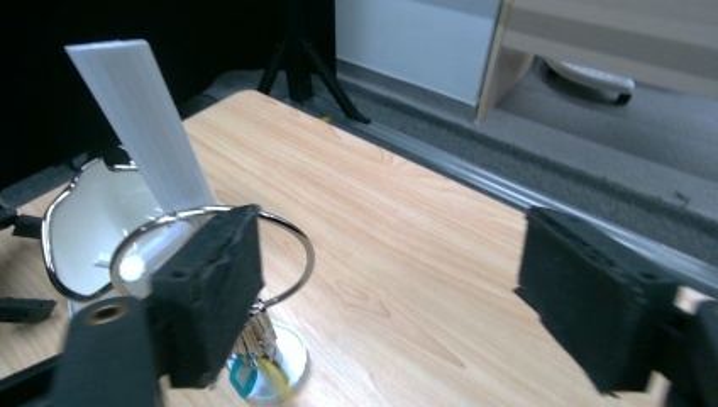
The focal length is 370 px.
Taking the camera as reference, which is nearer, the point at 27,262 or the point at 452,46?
the point at 27,262

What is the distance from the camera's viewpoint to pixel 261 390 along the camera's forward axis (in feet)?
0.88

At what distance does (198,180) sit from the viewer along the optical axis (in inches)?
5.60

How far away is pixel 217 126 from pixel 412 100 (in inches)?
50.27

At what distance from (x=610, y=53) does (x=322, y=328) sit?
1309 mm

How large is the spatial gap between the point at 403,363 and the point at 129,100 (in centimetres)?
26.6

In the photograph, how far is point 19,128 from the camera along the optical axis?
3.901ft

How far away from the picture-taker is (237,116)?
0.55 metres

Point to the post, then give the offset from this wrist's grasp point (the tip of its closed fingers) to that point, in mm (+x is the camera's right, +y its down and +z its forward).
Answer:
(139, 117), offset (-76, -33, -1)

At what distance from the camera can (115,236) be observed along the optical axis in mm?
338

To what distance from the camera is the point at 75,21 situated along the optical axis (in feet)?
3.82

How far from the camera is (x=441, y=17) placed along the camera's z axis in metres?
1.39

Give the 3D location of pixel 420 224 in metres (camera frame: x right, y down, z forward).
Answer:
(0.067, 0.023, 0.394)

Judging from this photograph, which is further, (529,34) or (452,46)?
(452,46)

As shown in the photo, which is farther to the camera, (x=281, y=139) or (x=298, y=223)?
(x=281, y=139)

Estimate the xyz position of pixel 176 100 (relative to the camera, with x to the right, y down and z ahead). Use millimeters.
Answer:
(-791, -446, 1598)

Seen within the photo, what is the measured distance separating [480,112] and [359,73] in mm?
623

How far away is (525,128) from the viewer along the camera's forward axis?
1522 mm
